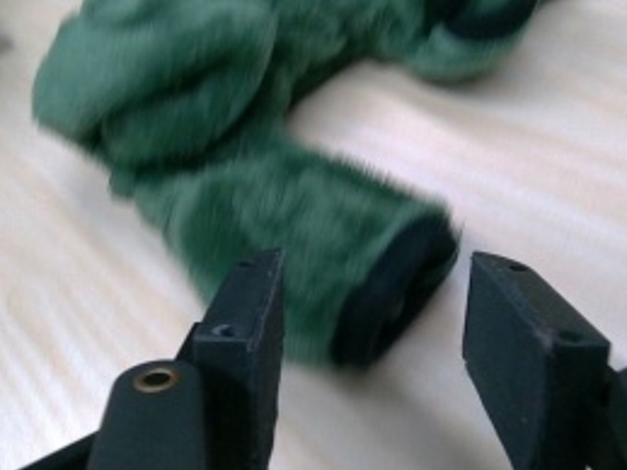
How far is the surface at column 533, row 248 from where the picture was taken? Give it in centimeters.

15.1

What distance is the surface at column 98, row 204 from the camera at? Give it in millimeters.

204

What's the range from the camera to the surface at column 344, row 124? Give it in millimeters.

197

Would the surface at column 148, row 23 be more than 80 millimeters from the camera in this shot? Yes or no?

yes

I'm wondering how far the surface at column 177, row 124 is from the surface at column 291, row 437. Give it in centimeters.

9.8

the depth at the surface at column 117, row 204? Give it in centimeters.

20.2

